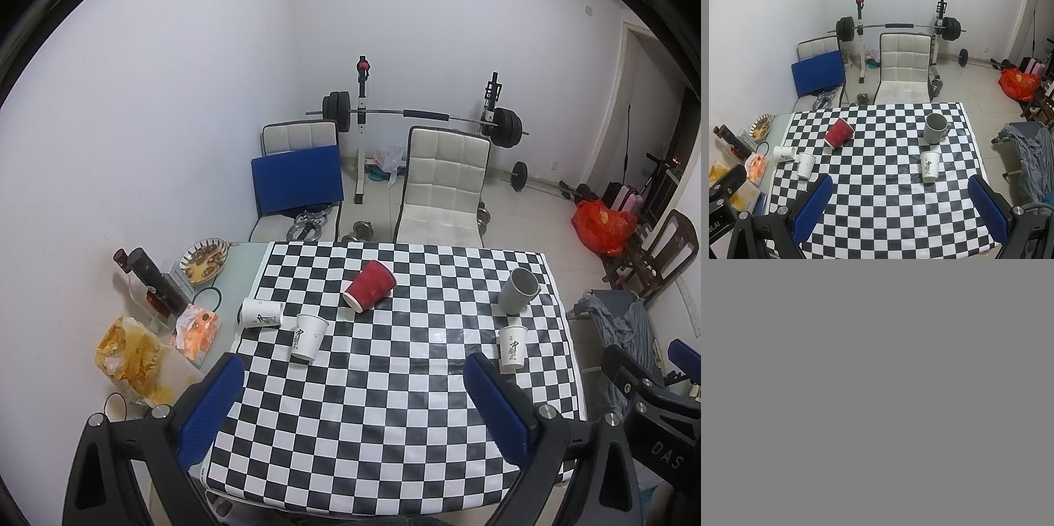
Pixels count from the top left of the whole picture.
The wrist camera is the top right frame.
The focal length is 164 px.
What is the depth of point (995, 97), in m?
1.97
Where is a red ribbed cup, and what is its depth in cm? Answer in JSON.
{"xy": [838, 132], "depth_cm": 59.9}
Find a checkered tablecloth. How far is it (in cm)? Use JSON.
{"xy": [890, 203], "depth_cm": 51.1}
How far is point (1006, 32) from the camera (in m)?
2.00
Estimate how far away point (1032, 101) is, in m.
1.56
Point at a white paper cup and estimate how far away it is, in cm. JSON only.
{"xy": [783, 153], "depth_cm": 53.8}
